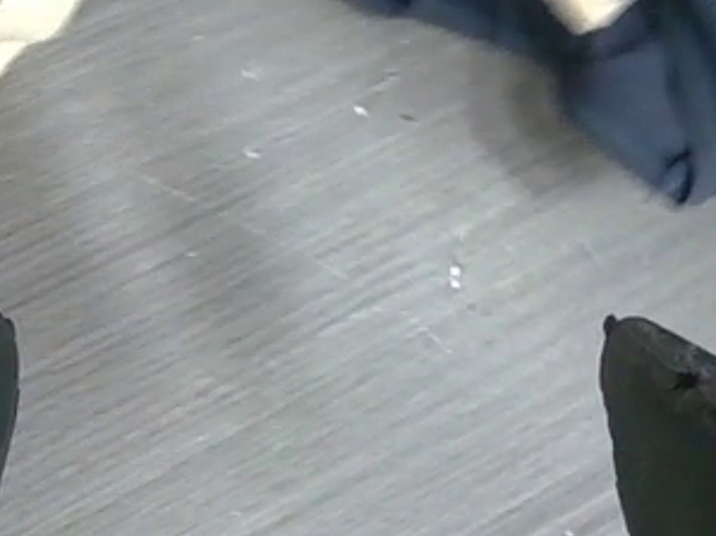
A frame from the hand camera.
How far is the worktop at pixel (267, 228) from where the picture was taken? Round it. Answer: about 29 centimetres
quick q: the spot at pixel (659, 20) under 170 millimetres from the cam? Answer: no
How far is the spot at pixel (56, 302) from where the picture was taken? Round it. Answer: about 28 centimetres
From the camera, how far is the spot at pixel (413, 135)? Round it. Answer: about 31 centimetres
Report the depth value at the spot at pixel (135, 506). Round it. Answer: about 29 centimetres
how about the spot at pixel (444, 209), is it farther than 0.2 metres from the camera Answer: yes
